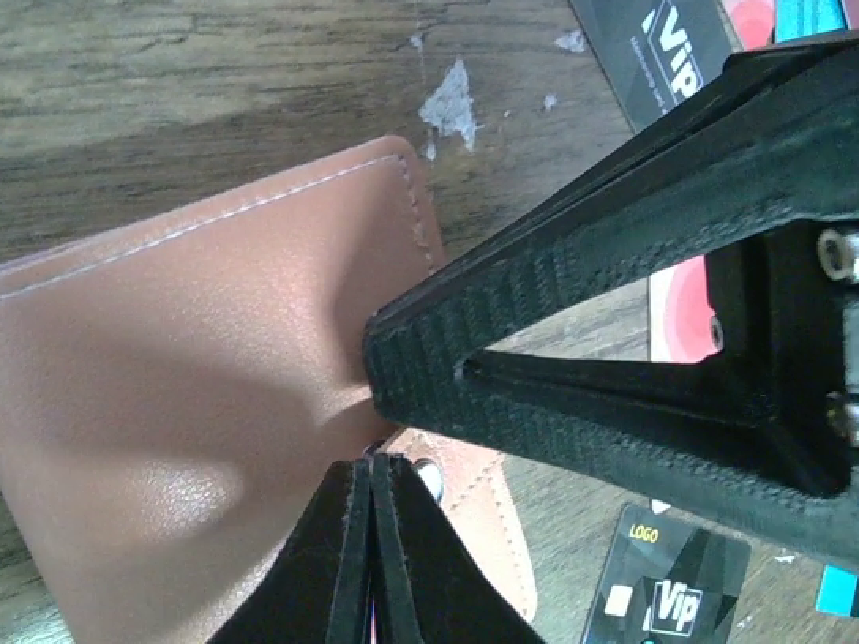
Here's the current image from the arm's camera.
does the gripper's pointing line pass within 20 mm of the white scuff at 447,111
Write 1 for yes and 0 for no.
0
